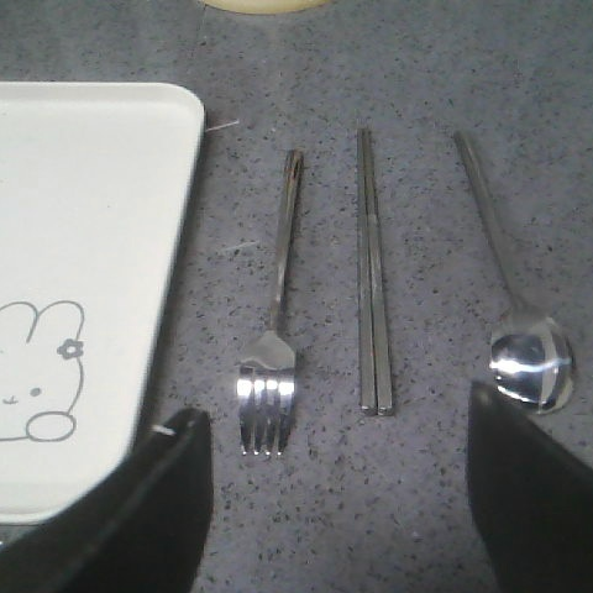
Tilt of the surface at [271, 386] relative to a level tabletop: 3 degrees
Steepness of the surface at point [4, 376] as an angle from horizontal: 0 degrees
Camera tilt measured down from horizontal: 54 degrees
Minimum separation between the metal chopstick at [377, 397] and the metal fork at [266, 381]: 3 cm
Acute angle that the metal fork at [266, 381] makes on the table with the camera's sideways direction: 88 degrees
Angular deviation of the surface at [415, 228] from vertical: 90 degrees
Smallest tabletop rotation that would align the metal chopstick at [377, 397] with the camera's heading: 8 degrees
